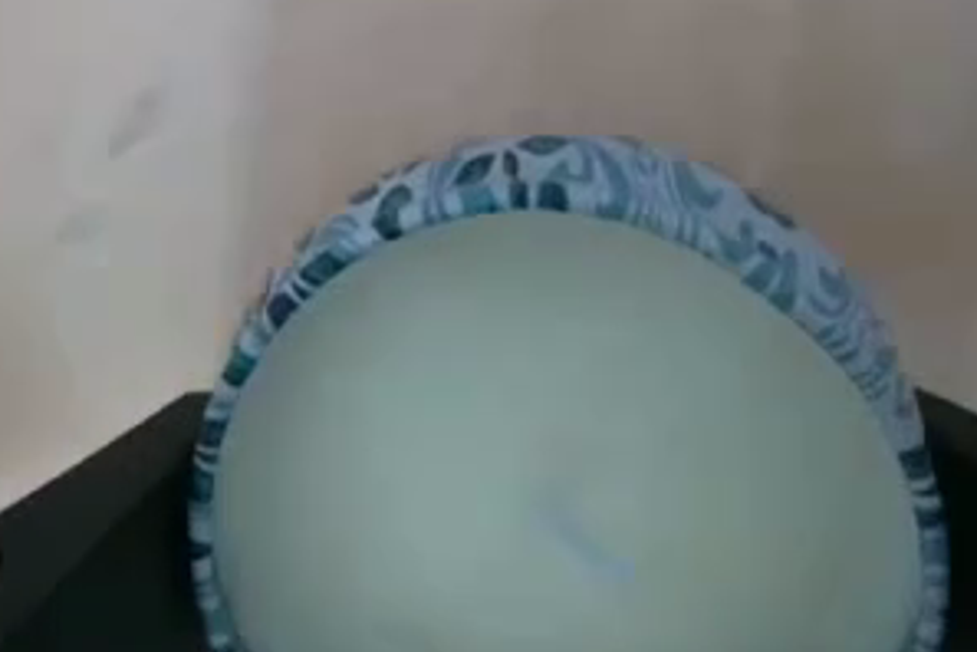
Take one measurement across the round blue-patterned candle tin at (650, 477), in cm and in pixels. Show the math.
Real span: about 5.8 cm
Endpoints: (195, 477), (932, 477)
Apparent span = 932 - 195 = 737 px
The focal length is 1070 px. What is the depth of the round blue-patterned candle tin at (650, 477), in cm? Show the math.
Distance from the camera = focal length * real span / apparent span = 1070 * 5.8 / 737 = 8.4 cm
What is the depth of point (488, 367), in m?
0.09
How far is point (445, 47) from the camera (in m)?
0.14
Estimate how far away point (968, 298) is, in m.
0.14
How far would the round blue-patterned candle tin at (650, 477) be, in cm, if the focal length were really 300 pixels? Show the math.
Distance from the camera = focal length * real span / apparent span = 300 * 5.8 / 737 = 2.4 cm
